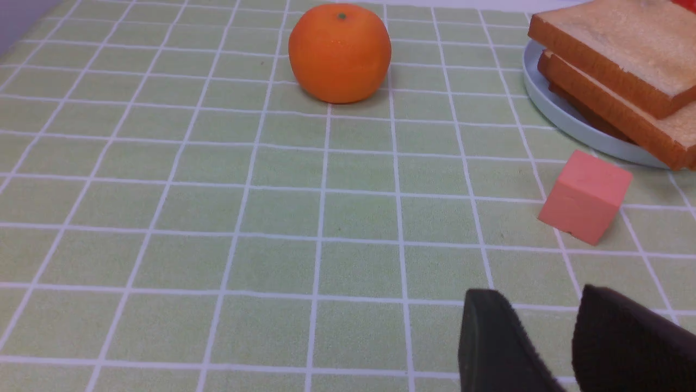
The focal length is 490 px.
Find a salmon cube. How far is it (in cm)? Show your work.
Location: (586, 197)
Edge pixels: (569, 232), (603, 160)
Span in pixels = √((603 - 569)² + (232 - 160)²) = 80 px
True span ≈ 4.6 cm
Distance = focal length · true span / span in pixels = 490 · 4.6 / 80 = 28.2 cm
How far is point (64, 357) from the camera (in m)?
0.219
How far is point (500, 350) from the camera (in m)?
0.091
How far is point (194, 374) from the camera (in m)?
0.218
